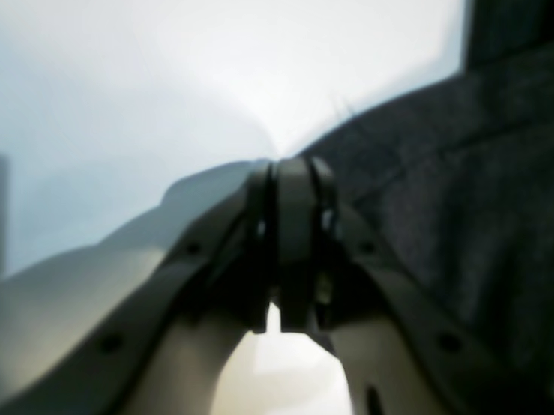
Point (115, 403) vs point (112, 20), which is nearer the lens? Answer: Point (115, 403)
So how far away from us is point (149, 350) in this picture? Answer: Approx. 0.061m
In this image, is point (374, 358) over 0.14m away from the camera? Answer: No
Need the closer of point (169, 349) and point (501, 19) to the camera. Answer: Point (169, 349)
